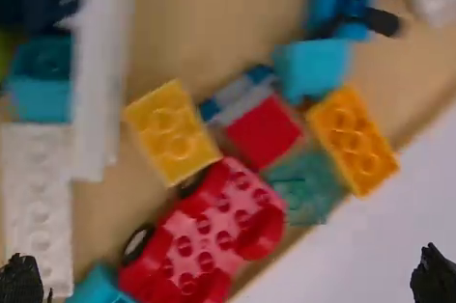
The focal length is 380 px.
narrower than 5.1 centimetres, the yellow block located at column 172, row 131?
yep

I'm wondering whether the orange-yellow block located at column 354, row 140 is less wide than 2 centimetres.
nope

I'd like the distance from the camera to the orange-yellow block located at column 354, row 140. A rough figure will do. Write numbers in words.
twenty-two centimetres

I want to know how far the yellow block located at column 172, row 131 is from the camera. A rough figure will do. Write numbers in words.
twenty centimetres

